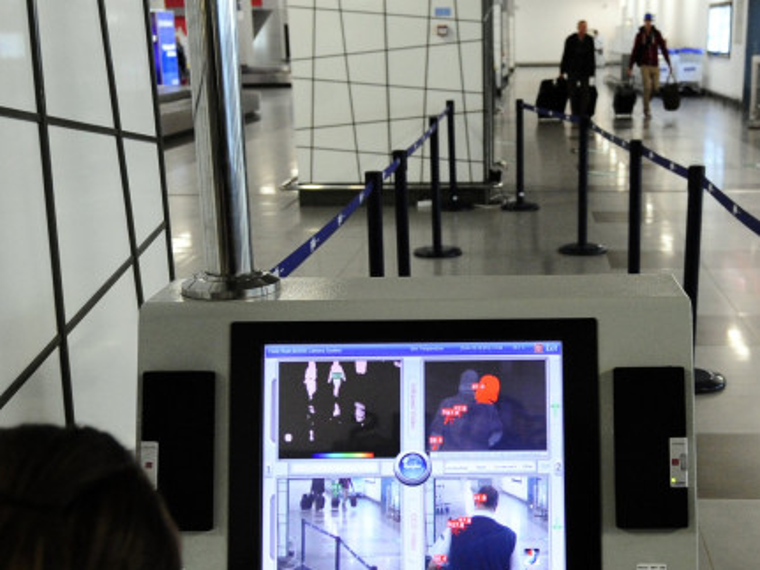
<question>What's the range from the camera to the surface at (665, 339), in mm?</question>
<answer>1900 mm</answer>
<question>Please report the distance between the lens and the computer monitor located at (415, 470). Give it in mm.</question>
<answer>1879 mm</answer>
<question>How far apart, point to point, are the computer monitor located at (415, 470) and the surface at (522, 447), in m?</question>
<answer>0.12 m</answer>
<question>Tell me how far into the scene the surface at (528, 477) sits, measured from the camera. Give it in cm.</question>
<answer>187 cm</answer>
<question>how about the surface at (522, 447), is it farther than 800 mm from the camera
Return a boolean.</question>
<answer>True</answer>
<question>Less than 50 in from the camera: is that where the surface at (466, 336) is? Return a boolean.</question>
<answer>False</answer>
